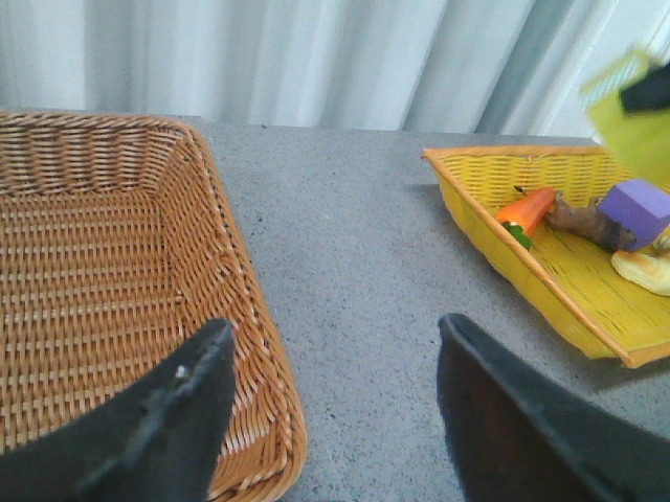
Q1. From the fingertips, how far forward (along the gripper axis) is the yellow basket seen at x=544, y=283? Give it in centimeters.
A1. approximately 27.7 centimeters

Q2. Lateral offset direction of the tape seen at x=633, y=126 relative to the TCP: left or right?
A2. right

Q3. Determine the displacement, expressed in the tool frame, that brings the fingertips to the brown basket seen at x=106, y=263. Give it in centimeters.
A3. 16.3 centimeters left, 8.3 centimeters down, 25.0 centimeters forward

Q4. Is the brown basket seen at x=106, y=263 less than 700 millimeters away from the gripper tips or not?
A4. yes

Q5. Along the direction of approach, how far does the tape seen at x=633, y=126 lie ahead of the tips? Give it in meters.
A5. approximately 0.197 meters

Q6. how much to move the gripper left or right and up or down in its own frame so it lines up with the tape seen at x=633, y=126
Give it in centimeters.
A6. 17.2 centimeters right, 2.4 centimeters up

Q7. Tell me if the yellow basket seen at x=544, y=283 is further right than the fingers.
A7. yes

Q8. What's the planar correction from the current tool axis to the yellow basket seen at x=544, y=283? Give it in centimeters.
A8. 17.3 centimeters right, 11.5 centimeters down

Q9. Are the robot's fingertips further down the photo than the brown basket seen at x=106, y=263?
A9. yes

